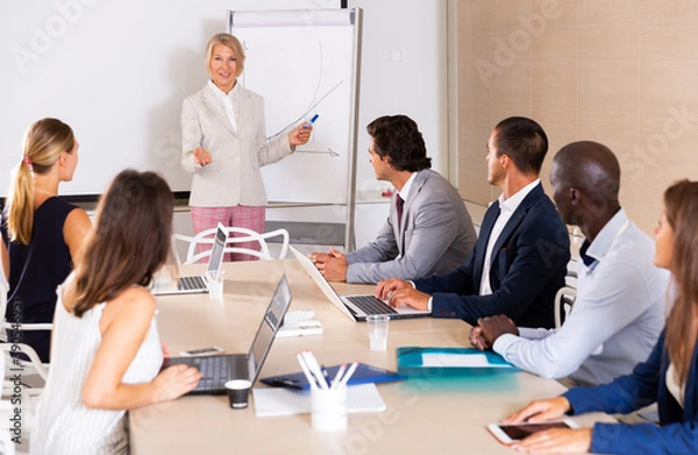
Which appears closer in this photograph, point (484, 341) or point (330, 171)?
point (484, 341)

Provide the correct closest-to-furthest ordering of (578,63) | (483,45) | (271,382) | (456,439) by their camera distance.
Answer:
(456,439), (271,382), (578,63), (483,45)

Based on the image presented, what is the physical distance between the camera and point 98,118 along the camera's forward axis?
5.81m

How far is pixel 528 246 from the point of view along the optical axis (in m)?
3.07

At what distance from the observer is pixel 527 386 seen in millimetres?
2262

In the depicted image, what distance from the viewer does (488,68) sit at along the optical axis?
6113mm

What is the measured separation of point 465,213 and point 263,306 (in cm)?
97

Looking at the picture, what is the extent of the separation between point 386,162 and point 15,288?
4.82 feet

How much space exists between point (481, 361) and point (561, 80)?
3.08 meters

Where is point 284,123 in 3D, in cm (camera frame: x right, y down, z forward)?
(-38, -62, 582)

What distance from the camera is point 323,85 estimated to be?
5.75 metres

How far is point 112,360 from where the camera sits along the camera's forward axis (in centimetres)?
206

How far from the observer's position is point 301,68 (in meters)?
5.77

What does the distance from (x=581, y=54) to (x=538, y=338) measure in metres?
2.61

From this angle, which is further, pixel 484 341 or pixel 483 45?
pixel 483 45

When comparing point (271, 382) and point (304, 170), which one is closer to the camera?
point (271, 382)

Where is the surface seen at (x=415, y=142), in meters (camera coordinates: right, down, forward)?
(0.26, -0.34, 3.85)

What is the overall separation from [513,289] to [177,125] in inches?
133

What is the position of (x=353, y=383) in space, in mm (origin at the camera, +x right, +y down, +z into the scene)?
(9, 363, 2270)

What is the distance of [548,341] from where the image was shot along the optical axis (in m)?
2.36

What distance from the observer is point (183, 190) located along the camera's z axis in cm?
599

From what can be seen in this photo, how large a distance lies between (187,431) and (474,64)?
470 centimetres

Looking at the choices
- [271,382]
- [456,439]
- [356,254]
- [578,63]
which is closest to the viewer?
[456,439]
